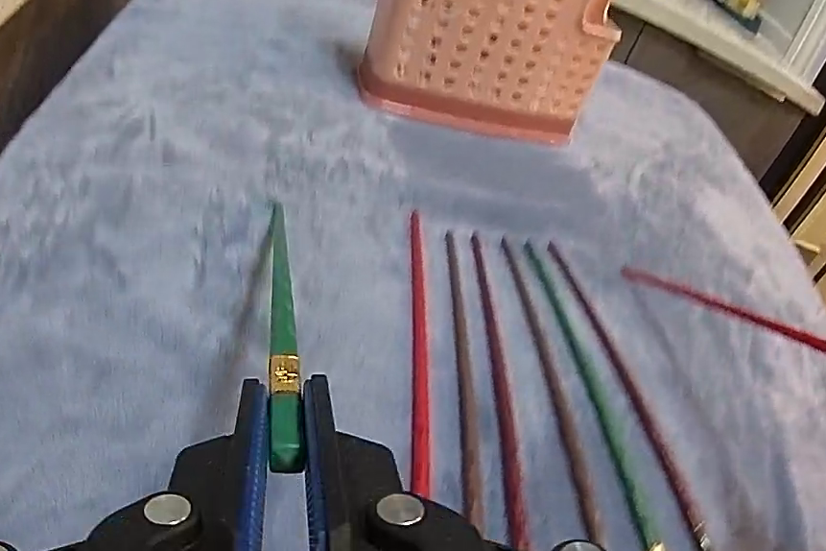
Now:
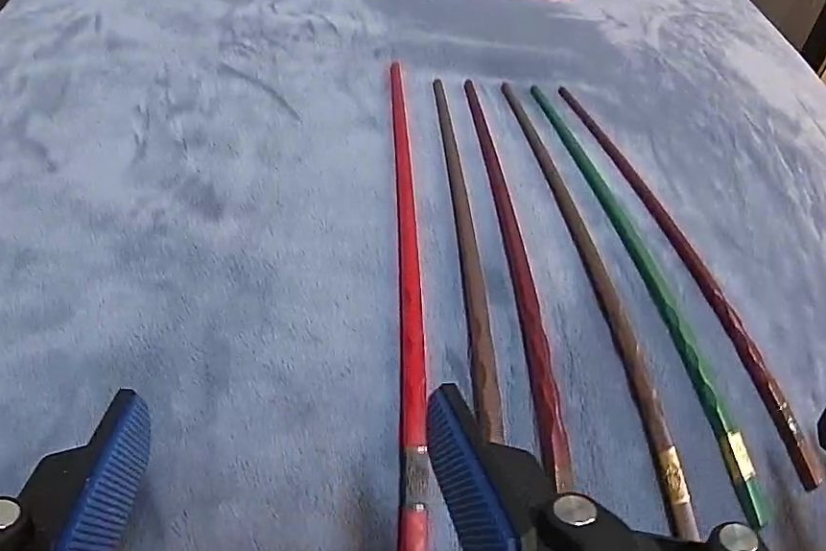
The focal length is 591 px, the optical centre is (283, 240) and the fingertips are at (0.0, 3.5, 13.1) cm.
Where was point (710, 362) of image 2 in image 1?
[644, 490]
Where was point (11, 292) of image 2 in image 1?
[94, 400]
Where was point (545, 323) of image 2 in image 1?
[520, 456]
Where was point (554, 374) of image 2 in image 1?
[523, 498]
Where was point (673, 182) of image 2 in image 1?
[634, 333]
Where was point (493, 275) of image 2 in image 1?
[484, 415]
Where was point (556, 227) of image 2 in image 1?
[536, 375]
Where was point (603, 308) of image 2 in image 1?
[565, 445]
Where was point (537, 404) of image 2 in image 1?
[510, 521]
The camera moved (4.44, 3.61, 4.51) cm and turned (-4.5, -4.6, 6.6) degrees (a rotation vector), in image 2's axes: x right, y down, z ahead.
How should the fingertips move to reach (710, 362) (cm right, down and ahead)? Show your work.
In image 1: (644, 490)
Lens distortion: too large to triangulate
Depth by eye ≈ 18.6 cm
Right of the camera ≈ 16.9 cm
Down from the camera ≈ 4.8 cm
Offset = (right, down, depth) − fingertips = (16.9, 4.8, 18.6) − (0.0, 3.5, 13.1) = (16.9, 1.3, 5.5) cm
Between the fingers? no
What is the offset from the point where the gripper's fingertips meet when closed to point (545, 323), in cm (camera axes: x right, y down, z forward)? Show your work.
In image 1: (520, 456)
Lens distortion: too large to triangulate
Depth by eye ≈ 19.7 cm
Right of the camera ≈ 9.4 cm
Down from the camera ≈ 3.0 cm
Offset = (right, down, depth) − fingertips = (9.4, 3.0, 19.7) − (0.0, 3.5, 13.1) = (9.4, -0.5, 6.6) cm
Between the fingers? no
